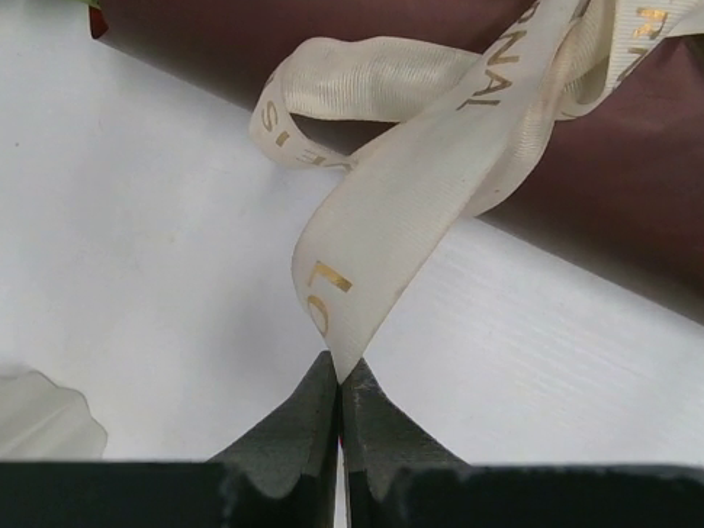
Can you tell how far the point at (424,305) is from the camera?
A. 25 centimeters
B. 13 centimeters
A
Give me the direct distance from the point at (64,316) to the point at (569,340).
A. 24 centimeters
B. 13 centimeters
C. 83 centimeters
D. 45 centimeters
A
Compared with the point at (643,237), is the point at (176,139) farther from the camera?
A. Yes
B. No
A
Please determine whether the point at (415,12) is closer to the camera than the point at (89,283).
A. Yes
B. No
A
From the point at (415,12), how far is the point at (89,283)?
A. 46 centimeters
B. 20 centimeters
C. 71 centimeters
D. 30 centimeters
B
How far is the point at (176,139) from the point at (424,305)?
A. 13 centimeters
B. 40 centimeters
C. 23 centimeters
A
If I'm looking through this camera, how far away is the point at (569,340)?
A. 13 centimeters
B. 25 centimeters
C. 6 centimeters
B
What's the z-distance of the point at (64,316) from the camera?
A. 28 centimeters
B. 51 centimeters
A
